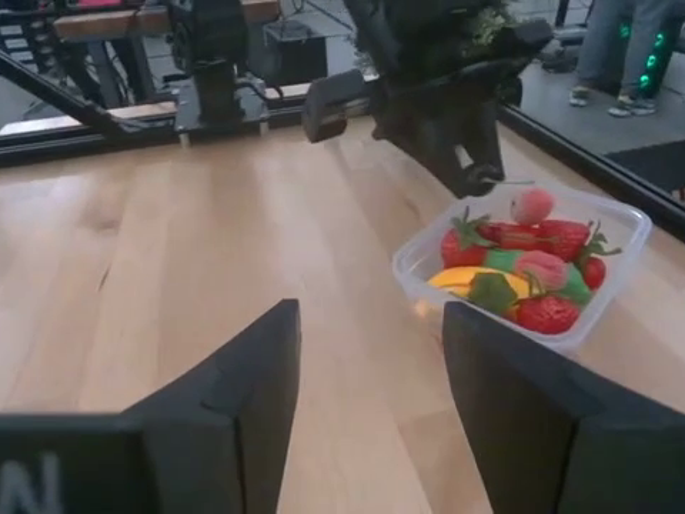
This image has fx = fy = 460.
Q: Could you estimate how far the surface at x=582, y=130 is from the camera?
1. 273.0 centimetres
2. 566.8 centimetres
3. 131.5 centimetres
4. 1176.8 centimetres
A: 1
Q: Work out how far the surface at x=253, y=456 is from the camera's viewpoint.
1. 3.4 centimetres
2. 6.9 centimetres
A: 2
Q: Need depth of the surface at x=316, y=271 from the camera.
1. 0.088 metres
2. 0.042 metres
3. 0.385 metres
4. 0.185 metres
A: 3
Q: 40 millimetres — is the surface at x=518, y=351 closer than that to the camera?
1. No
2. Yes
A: 1
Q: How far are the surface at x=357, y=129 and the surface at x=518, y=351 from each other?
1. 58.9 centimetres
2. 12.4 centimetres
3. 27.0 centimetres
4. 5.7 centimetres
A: 1
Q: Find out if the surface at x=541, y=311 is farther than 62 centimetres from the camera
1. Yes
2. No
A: 2
